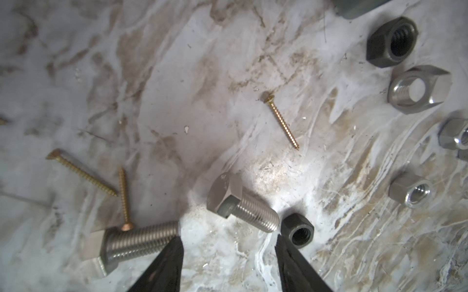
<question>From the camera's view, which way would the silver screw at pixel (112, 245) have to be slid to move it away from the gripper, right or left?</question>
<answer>Left</answer>
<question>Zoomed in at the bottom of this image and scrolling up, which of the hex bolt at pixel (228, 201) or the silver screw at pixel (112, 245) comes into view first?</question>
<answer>The silver screw</answer>
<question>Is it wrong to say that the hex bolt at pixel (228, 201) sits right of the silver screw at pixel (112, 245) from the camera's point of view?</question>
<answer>No</answer>
